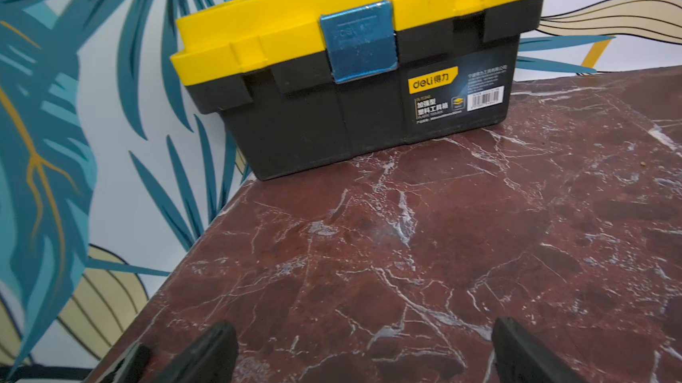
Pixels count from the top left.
[INFO] depth of the storage box seen at (357, 61) (inches): 10
